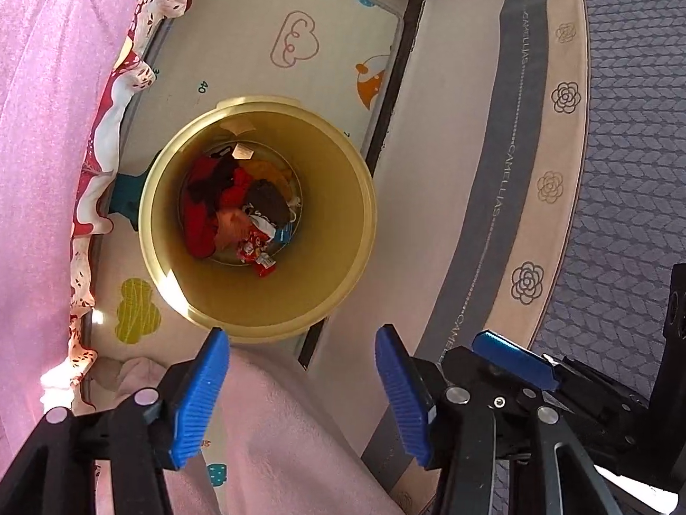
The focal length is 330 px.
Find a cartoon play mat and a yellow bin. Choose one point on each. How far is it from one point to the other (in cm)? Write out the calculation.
Cartoon play mat: at (301, 37), depth ≈ 55.7 cm
Yellow bin: at (259, 312), depth ≈ 44.2 cm
Difference in the image plane ≈ 52.2 cm
Depth difference = 55.7 - 44.2 = 11.5 cm
Total distance = √(difference in the image plane² + depth difference²) = √(52.2² + 11.5²) = 53.5 cm
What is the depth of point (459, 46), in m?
0.421
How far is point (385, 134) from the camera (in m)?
0.609
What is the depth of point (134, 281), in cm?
58.3
